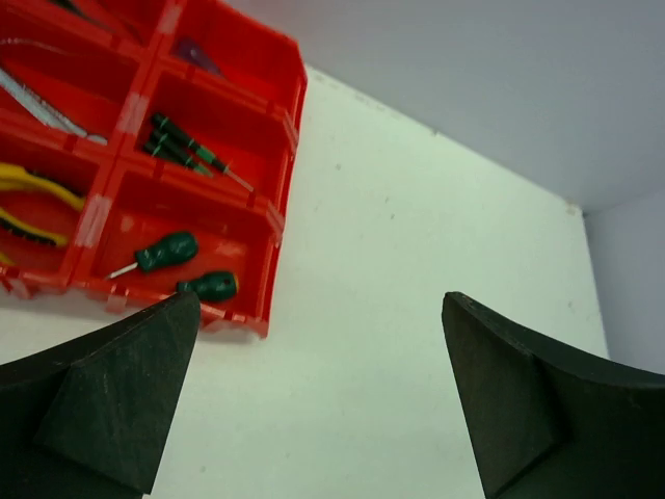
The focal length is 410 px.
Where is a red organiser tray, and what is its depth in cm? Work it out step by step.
Location: (114, 73)
Opposite edges: (26, 168), (292, 168)
Span in pixels = 292 - 26 = 266 px
Real span ≈ 26.6 cm
Distance from the camera = focal length * real span / span in pixels = 410 * 26.6 / 266 = 41.0 cm
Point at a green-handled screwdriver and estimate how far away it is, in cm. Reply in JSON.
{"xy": [177, 248], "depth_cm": 39.6}
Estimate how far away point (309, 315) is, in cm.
48.0
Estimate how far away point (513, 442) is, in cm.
9.1
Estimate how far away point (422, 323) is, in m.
0.562
